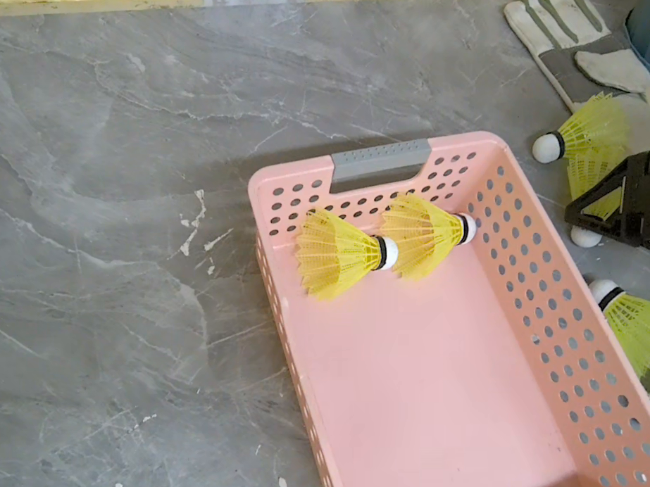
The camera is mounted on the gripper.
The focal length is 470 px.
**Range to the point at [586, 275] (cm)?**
approximately 44.5 centimeters

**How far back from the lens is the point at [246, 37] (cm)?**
approximately 50.5 centimeters

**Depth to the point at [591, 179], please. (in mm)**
approximately 469 millimeters

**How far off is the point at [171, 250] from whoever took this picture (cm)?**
approximately 37.4 centimeters

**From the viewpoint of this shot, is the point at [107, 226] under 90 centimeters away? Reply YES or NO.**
YES

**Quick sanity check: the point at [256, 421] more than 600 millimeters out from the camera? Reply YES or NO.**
NO

